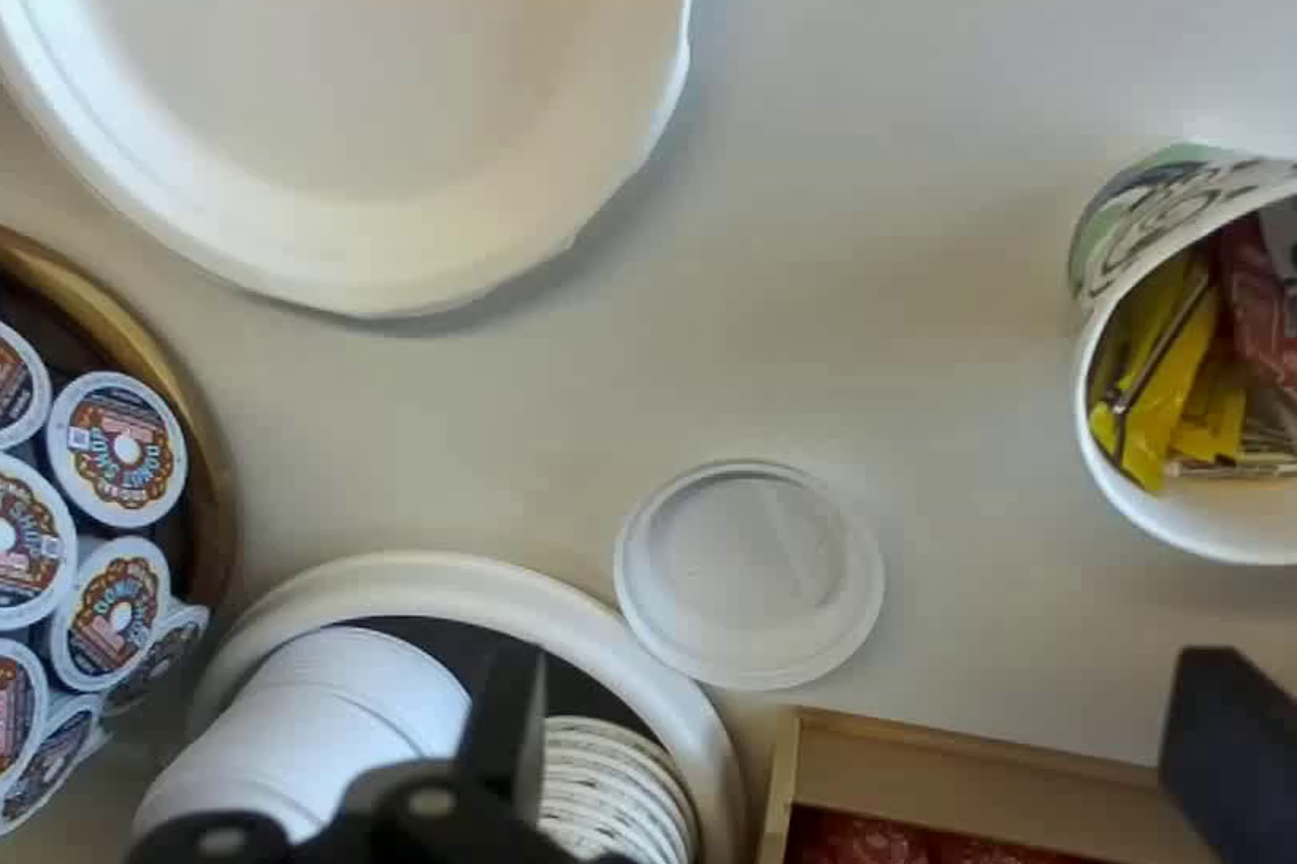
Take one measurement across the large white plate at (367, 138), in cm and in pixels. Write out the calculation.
Physical span ≈ 18.2 cm
Edges: (59, 149), (650, 149)
Apparent span = 650 - 59 = 591 px
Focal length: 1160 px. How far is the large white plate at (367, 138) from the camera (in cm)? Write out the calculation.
Distance = focal length * physical span / apparent span = 1160 * 18.2 / 591 = 35.7 cm
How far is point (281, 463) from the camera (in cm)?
42.3
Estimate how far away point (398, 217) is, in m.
0.368
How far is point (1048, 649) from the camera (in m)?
0.409
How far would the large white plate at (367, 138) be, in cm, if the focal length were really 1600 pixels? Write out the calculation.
Distance = focal length * physical span / apparent span = 1600 * 18.2 / 591 = 49.3 cm
